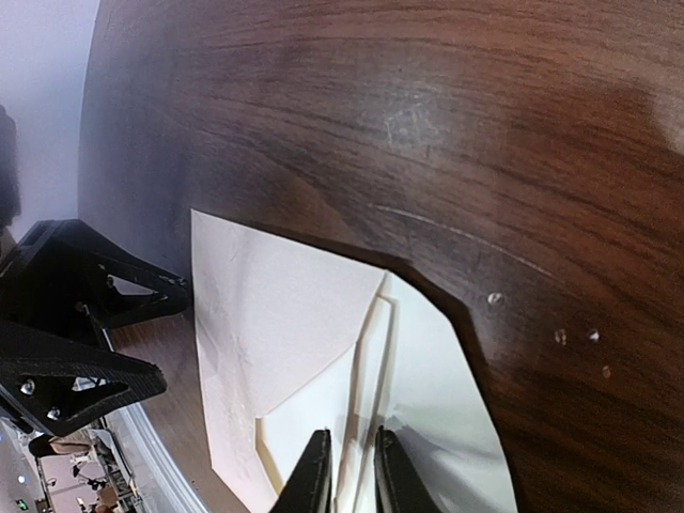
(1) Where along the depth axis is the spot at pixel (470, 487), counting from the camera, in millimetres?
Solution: 74
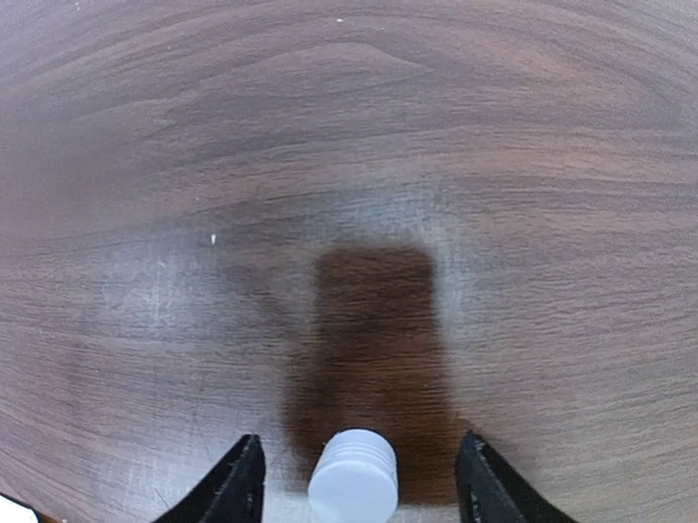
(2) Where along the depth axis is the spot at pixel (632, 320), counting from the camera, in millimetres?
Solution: 99
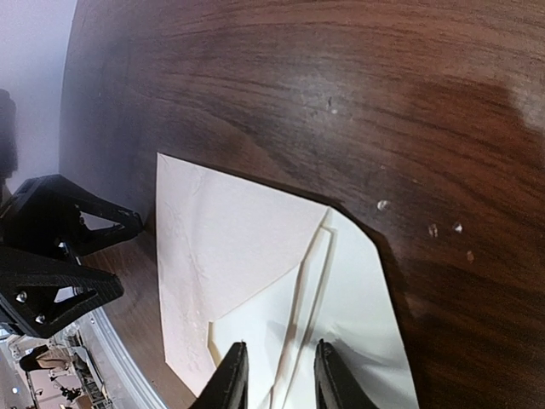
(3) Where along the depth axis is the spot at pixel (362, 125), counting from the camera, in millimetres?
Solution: 76
